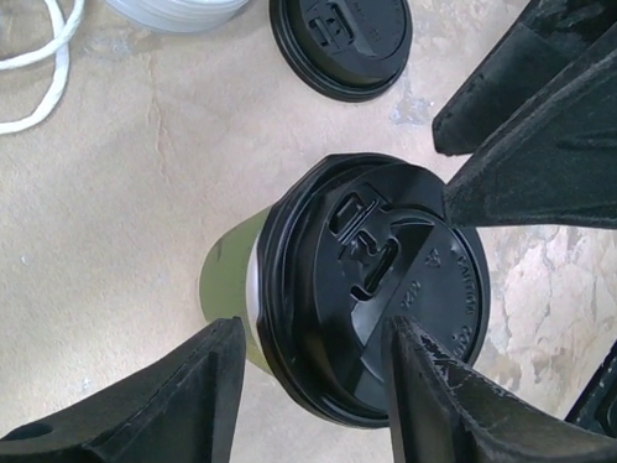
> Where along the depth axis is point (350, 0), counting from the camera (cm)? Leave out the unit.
29.6
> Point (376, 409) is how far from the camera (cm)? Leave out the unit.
16.0
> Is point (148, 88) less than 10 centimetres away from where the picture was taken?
no
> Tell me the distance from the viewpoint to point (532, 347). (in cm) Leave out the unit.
36.1
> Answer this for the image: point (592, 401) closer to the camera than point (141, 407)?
no
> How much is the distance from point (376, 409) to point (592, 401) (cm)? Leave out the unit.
30.2
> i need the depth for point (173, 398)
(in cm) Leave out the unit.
8.9
